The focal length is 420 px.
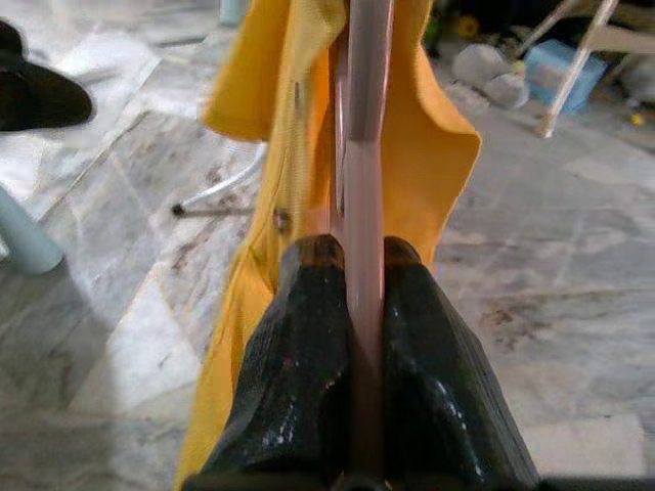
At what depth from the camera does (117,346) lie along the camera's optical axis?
2.723 ft

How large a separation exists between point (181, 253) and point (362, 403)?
0.983 metres

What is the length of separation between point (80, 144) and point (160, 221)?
0.378 meters

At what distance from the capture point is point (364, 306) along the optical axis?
0.216 ft

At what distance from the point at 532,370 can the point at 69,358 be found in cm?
96.8

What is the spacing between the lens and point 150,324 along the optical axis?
86.4 cm

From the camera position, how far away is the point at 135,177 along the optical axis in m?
1.113

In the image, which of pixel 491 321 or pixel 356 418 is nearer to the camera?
pixel 356 418

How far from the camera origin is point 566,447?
828mm

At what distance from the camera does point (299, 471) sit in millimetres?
61

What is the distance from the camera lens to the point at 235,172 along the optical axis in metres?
1.184

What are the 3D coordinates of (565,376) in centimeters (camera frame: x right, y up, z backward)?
(53.4, -30.3, -92.9)

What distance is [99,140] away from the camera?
1183mm

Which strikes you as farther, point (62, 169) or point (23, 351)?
point (62, 169)

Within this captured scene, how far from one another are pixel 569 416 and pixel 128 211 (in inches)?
43.55

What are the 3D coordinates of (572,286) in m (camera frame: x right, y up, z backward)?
(0.659, -0.122, -1.112)

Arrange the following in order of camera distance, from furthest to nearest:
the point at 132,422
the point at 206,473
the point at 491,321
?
the point at 491,321, the point at 132,422, the point at 206,473
